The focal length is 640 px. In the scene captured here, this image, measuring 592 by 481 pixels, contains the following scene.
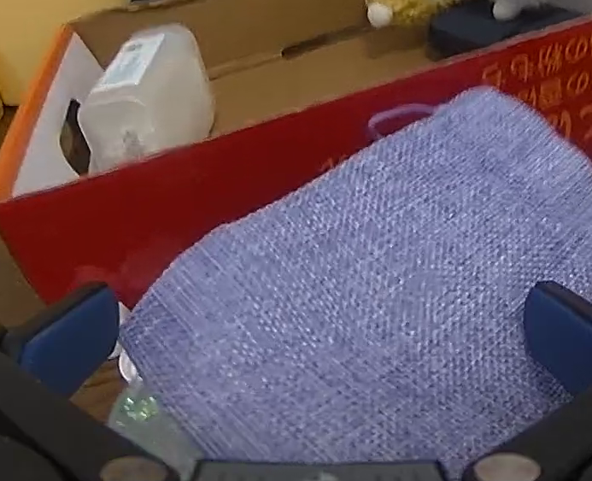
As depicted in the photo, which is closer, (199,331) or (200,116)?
(199,331)

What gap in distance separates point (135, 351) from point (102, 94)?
0.17 m

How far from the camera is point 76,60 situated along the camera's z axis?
0.36 m

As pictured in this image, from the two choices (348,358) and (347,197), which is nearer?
(348,358)

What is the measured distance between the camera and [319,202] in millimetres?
172

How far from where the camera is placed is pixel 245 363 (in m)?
0.14

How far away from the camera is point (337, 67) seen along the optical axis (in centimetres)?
38.8

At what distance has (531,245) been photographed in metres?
0.17

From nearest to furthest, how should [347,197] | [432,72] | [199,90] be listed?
[347,197] → [432,72] → [199,90]

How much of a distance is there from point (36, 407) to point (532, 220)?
14.1 cm

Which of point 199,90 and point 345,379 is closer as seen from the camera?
point 345,379

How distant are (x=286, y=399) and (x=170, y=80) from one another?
0.690ft

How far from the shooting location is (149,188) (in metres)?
0.21

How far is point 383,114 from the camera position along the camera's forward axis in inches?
8.21

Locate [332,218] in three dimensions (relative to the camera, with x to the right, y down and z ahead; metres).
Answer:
(0.010, -0.006, 0.169)

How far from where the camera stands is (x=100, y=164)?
297 millimetres

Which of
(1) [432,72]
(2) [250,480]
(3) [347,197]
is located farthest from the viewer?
(1) [432,72]

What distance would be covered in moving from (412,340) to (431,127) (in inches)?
2.81

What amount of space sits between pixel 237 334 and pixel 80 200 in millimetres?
94

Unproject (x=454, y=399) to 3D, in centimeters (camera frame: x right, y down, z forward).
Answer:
(3.5, 3.6, 13.7)

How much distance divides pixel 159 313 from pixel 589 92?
0.18m

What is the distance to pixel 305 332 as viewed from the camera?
0.14 metres

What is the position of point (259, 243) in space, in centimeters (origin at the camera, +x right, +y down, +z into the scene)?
(-0.9, 0.1, 16.0)
